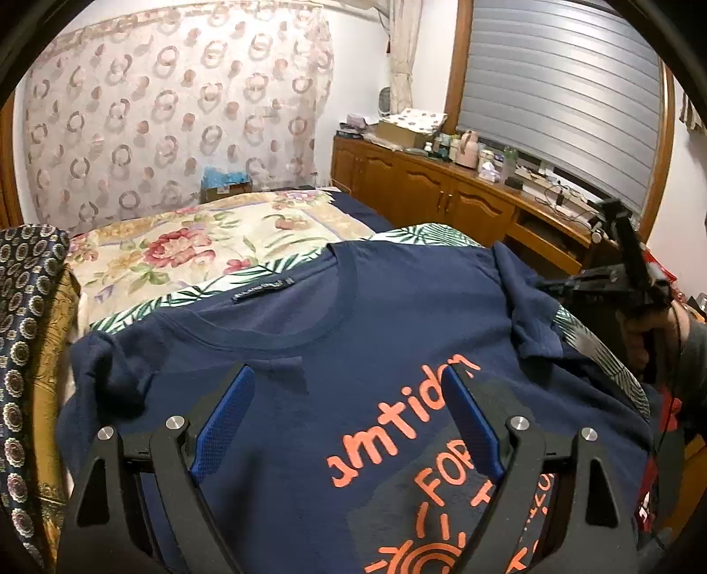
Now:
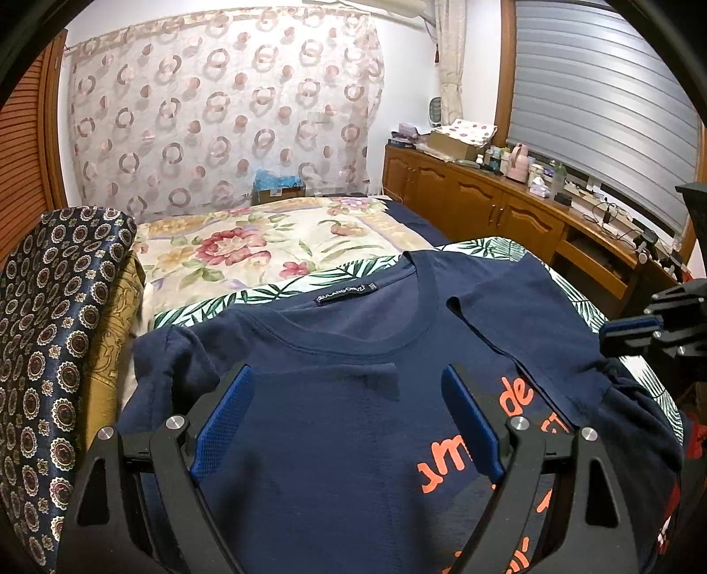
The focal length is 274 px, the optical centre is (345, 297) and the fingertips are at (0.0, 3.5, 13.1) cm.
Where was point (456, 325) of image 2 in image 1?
[376, 315]
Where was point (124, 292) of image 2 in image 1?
[60, 303]
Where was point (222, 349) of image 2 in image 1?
[144, 351]
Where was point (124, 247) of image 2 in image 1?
[58, 261]
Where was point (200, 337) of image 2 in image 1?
[121, 341]
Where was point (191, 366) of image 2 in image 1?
[112, 368]
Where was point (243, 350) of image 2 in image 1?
[164, 351]
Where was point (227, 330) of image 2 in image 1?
[147, 333]
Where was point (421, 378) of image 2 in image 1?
[336, 369]
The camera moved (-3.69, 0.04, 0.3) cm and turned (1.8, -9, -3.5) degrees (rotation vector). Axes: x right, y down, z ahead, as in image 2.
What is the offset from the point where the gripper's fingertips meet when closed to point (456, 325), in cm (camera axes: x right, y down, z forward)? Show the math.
Match in image 1: (376, 315)
Lens distortion: too large to triangulate
Depth ≈ 23.0 cm
Right of the camera ≈ 9.9 cm
Down from the camera ≈ 2.6 cm
Offset = (right, down, depth) - fingertips = (9.9, 2.6, 23.0) - (0.0, 3.5, 13.1) = (9.9, -0.9, 9.9) cm
Is that point where the fingertips would close? no
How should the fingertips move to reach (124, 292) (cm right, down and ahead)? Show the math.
Match in image 1: (60, 303)
Lens distortion: too large to triangulate
Depth ≈ 14.0 cm
Right of the camera ≈ -15.0 cm
Down from the camera ≈ -0.3 cm
Offset = (right, down, depth) - fingertips = (-15.0, -0.3, 14.0) - (0.0, 3.5, 13.1) = (-15.0, -3.8, 0.9) cm
Is that point where the fingertips would close? no
